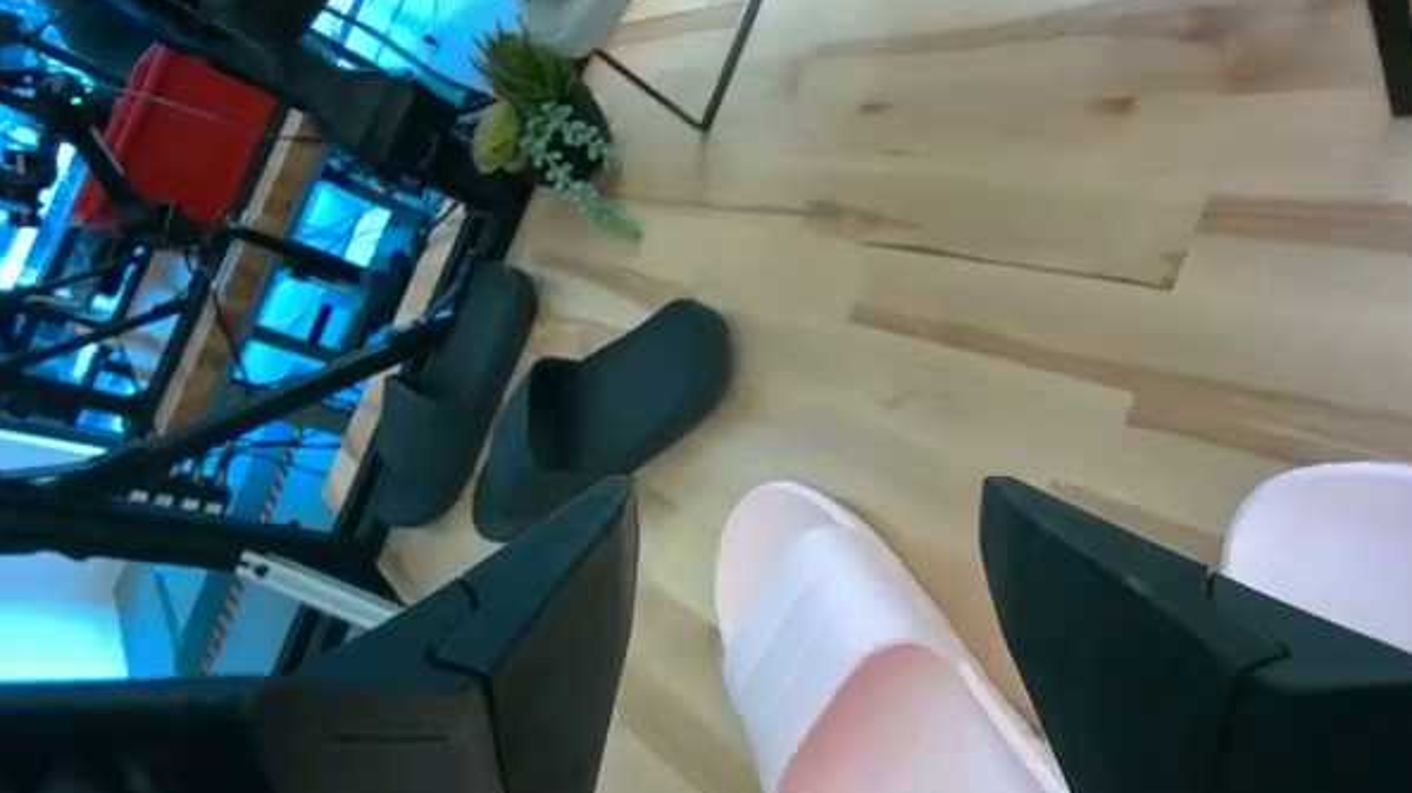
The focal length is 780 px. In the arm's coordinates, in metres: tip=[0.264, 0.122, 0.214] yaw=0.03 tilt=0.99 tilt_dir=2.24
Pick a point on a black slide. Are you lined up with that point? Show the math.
Black slide: pixel (603, 408)
Going straight down, the gripper lands at: (1231, 614)
Error right in the picture ≈ -0.326 m
Error up in the picture ≈ 0.142 m
Picture right, in the arm's axes = (cos(yaw), sin(yaw)) = (cos(0.03), sin(0.03)) = (1.000, 0.030)
Picture up, in the arm's axes = (-sin(yaw), cos(yaw)) = (-0.030, 1.000)
Move = error right × picture right + error up × picture up = -0.326 × (1.000, 0.030) + 0.142 × (-0.030, 1.000) = (-0.330, 0.132) m
Target = tip + move = (0.264, 0.122) + (-0.330, 0.132) = (-0.066, 0.254) m
Distance to move = √((-0.330)² + 0.132²) = 0.355 m
Lined up (within 0.02 m)? 0.355 ≥ 0.02, so no
